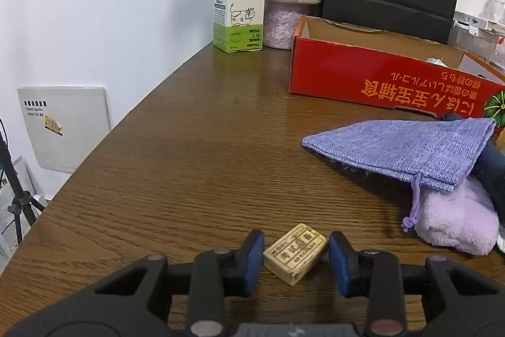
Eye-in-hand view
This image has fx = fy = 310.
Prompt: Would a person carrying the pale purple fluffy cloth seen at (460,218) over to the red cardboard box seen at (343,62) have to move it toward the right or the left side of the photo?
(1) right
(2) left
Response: (2)

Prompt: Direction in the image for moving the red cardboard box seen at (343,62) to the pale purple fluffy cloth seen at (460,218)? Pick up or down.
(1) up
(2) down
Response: (2)

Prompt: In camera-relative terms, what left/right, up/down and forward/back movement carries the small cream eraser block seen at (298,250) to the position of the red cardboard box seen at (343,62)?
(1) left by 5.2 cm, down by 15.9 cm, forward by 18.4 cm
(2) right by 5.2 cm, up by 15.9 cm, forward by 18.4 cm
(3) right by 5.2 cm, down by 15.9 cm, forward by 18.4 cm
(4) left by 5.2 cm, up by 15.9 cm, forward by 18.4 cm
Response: (2)

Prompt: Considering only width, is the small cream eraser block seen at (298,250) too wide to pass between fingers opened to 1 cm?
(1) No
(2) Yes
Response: (2)

